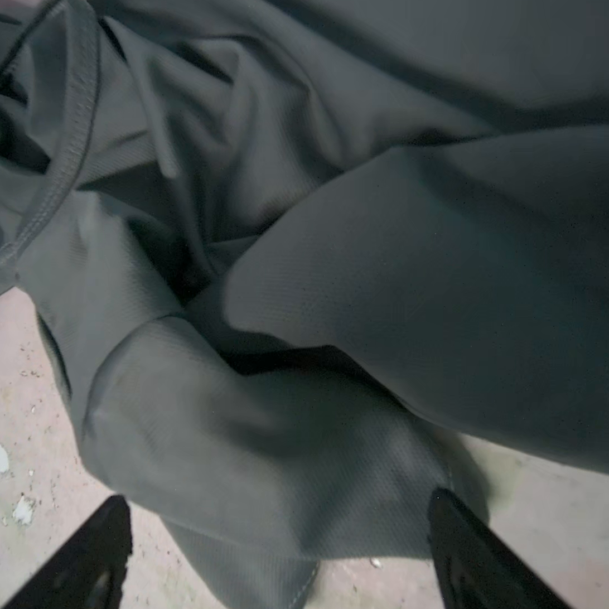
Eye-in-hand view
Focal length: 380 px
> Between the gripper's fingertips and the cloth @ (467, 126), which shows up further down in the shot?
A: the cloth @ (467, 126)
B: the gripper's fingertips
B
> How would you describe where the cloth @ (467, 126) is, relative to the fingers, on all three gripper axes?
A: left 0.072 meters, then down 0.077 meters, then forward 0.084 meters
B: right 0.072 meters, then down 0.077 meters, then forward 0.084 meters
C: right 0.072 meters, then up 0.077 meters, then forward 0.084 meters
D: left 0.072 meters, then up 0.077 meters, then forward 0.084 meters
C
